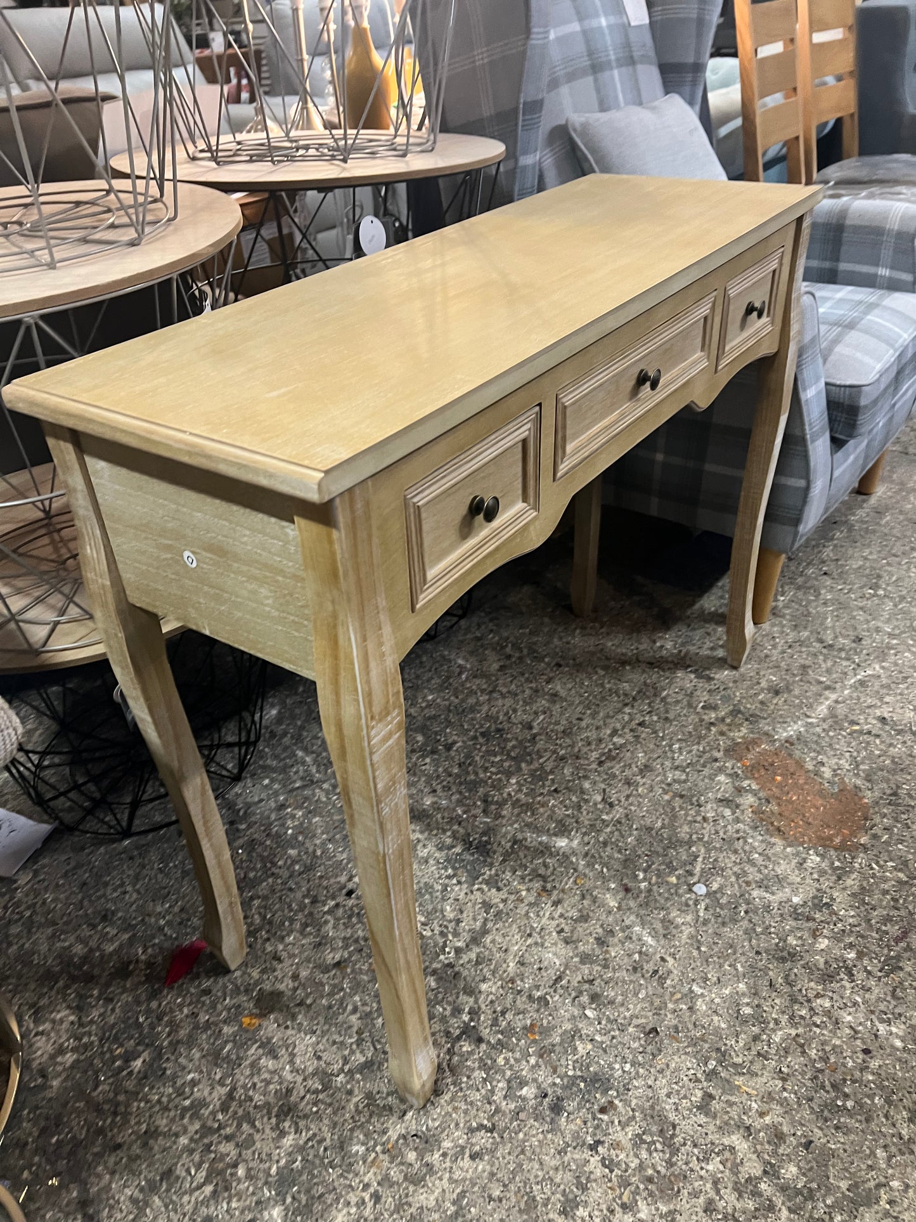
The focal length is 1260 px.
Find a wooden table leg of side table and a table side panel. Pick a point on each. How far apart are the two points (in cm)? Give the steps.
Wooden table leg of side table: pixel (370, 765), depth ≈ 138.0 cm
Table side panel: pixel (219, 544), depth ≈ 135.5 cm
Gap across the image ≈ 29.0 cm
Depth gap = 138.0 - 135.5 = 2.5 cm
Total distance = √(gap across the image² + depth gap²) = √(29.0² + 2.5²) = 29.1 cm
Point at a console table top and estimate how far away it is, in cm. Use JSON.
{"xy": [408, 334], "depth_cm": 147.4}
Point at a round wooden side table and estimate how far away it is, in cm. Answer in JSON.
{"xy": [324, 180], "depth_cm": 197.0}
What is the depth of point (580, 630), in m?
2.549
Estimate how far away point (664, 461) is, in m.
2.453
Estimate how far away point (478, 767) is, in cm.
219.9
